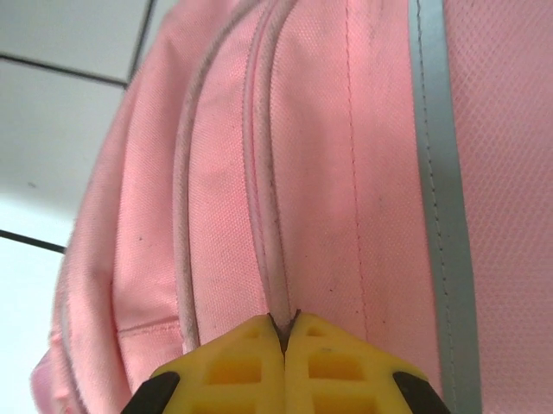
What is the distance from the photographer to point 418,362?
9.6 centimetres

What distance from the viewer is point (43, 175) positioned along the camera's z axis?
193 millimetres

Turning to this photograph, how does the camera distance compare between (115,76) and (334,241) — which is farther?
(115,76)

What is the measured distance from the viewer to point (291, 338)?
0.076m

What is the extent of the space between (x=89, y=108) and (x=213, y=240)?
0.138 m

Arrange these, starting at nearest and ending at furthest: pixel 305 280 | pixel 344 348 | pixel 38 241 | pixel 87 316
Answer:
pixel 344 348, pixel 305 280, pixel 87 316, pixel 38 241

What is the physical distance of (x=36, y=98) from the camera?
0.640ft

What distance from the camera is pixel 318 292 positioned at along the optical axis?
9.9 cm

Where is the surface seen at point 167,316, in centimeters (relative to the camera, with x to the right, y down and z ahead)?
(-3.8, 3.7, 11.8)

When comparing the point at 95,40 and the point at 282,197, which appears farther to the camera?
the point at 95,40

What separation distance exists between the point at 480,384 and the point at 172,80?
142 mm

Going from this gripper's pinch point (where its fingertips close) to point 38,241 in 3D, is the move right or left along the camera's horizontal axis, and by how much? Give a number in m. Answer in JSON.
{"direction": "left", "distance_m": 0.137}

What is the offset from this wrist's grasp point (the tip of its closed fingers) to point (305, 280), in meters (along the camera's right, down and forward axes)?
(0.006, -0.014, 0.006)

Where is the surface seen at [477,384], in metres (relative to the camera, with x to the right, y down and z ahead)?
(0.055, 0.048, 0.093)

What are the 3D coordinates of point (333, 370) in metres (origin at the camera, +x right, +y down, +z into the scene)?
(0.012, 0.034, 0.071)

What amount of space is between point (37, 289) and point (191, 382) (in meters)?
0.178

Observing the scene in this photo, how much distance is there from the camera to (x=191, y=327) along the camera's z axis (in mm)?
110

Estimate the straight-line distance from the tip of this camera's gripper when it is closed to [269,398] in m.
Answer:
0.038

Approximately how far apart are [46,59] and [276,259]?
19.5 cm

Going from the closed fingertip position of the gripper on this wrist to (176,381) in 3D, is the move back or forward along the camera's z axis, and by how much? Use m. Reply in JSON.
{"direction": "back", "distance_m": 0.032}

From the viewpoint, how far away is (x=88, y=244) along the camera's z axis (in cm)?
12.7

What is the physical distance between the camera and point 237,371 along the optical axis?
72mm

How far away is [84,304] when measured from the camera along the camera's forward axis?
0.122 meters

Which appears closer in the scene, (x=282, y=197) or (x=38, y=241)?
(x=282, y=197)

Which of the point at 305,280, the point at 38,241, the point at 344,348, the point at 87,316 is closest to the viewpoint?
the point at 344,348

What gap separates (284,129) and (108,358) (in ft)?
0.329
